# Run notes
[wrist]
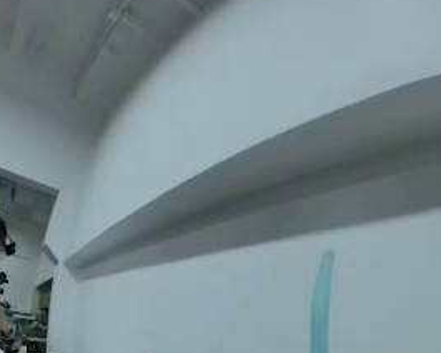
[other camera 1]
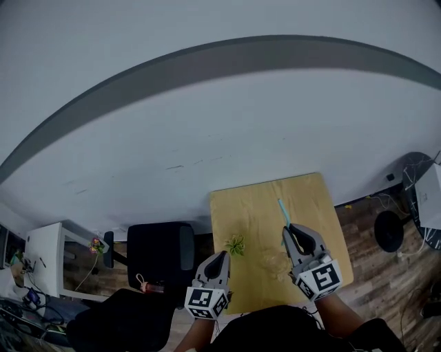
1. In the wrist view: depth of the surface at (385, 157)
Around 45.0cm.
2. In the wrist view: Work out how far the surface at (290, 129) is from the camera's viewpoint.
Around 46.9cm.
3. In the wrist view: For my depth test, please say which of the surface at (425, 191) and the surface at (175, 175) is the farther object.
The surface at (175, 175).
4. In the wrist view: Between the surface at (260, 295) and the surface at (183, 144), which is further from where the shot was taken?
The surface at (183, 144).
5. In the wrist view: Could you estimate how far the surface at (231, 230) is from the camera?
Around 72.8cm.
